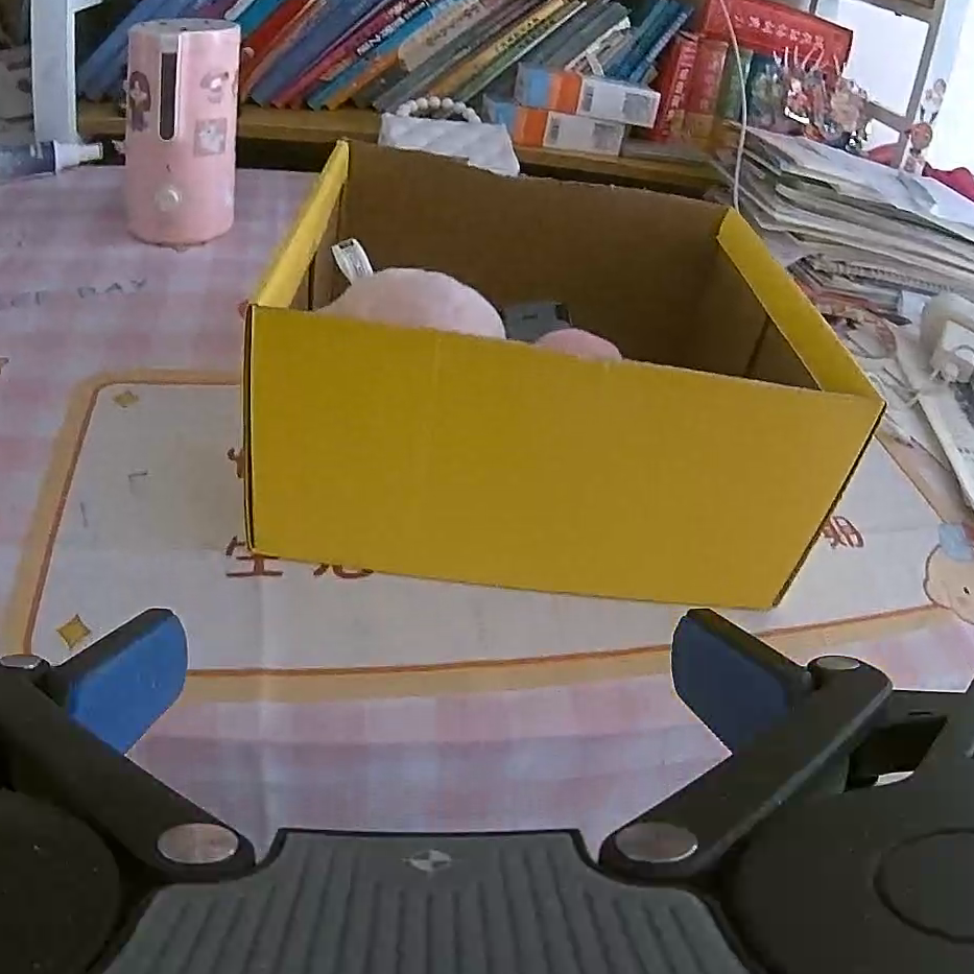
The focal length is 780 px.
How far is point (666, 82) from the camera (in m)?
0.777
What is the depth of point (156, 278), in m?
0.509
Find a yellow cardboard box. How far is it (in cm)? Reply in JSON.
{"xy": [682, 470], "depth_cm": 28.2}
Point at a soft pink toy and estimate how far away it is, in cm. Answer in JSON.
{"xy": [398, 295], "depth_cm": 30.2}
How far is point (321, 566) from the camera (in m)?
0.323
